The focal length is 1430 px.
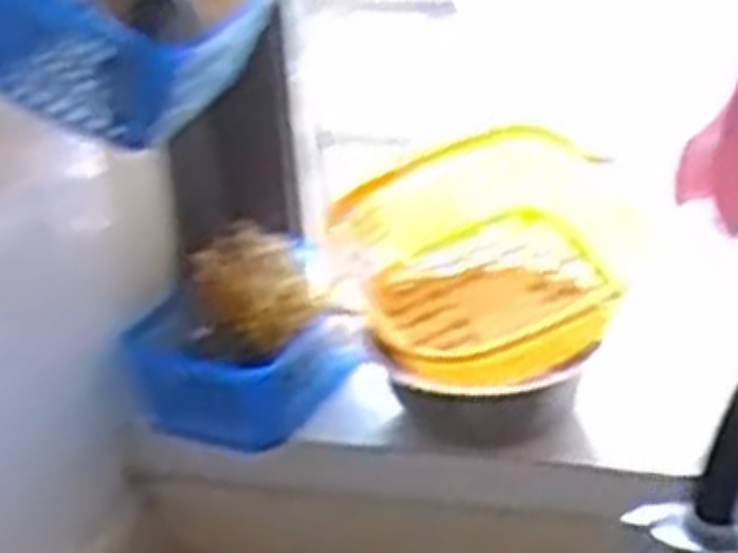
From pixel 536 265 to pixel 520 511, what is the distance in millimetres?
173

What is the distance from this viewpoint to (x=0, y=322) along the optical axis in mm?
1072

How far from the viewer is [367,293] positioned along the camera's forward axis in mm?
969

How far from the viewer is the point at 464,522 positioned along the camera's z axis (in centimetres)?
93.7

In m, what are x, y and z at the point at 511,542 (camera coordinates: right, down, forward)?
(0.093, 0.174, 0.937)

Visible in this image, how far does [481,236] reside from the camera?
1.00 meters

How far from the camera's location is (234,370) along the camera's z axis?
91.1 cm

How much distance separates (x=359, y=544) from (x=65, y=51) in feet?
1.23

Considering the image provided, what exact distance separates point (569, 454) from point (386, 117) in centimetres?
52.8

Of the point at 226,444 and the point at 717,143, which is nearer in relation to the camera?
the point at 717,143

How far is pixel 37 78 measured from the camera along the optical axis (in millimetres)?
770

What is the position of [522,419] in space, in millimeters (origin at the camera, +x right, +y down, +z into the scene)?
(99, 92, 914)

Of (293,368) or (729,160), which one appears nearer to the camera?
(729,160)

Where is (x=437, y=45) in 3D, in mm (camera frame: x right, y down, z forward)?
(67, -226, 1399)

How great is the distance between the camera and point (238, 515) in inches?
37.32

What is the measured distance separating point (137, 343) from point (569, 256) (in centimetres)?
29.2

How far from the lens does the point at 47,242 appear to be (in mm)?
1020

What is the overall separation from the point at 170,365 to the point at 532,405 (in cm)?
23.1

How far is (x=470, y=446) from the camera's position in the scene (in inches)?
36.35

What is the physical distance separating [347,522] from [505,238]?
8.84 inches
